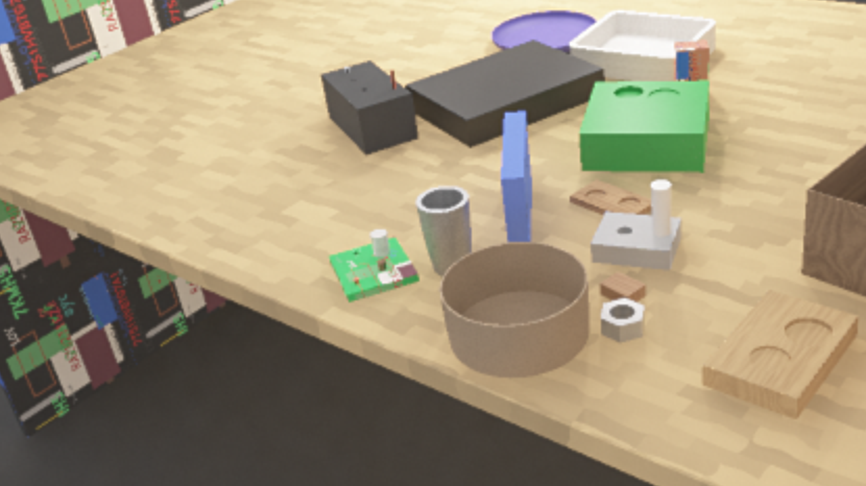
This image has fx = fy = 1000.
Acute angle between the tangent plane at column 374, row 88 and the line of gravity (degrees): 90
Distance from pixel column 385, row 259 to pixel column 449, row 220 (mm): 109
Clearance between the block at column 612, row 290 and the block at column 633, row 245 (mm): 32
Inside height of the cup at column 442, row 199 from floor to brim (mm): 78
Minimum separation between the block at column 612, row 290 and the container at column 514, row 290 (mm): 30
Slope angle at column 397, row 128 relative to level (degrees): 90
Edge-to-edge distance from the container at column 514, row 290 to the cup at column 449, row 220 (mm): 49
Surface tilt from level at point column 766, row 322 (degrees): 0
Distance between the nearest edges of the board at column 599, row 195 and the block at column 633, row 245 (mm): 13
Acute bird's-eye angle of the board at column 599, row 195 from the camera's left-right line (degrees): 49
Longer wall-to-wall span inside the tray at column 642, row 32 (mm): 159
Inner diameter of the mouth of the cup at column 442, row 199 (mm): 45
